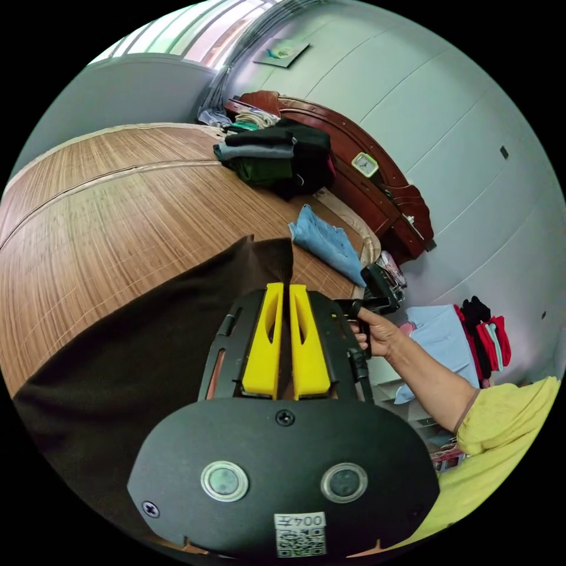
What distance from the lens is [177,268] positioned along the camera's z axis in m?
0.259

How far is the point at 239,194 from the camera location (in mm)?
512

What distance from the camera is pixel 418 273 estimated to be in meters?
1.288

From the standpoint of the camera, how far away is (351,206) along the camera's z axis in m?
1.089

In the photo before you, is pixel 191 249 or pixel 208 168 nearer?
pixel 191 249

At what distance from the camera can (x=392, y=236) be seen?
43.88 inches

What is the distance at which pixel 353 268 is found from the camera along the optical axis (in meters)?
0.566

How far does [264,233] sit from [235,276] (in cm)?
21.3

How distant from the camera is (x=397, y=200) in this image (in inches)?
40.83

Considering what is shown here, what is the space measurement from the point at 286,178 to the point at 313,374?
857mm

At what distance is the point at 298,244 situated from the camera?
52.2 cm

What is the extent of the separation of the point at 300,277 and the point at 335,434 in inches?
15.94

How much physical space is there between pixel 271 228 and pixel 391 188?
3.905 feet

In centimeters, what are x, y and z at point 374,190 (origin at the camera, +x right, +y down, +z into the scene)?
(67.1, -72.6, 100.6)

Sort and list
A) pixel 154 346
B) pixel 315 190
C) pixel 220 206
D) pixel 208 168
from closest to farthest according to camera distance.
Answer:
pixel 154 346
pixel 220 206
pixel 208 168
pixel 315 190

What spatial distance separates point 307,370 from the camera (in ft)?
0.220

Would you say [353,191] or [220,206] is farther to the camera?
[353,191]

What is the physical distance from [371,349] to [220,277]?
0.981 ft

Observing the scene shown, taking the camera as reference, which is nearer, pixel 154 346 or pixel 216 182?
pixel 154 346

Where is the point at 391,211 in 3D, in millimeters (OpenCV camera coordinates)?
(807, -583, 1028)

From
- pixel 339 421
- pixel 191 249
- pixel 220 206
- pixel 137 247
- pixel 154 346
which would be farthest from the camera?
pixel 220 206

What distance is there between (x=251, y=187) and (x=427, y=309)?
1.520 m

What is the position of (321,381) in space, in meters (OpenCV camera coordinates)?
(0.015, 0.039, 0.063)
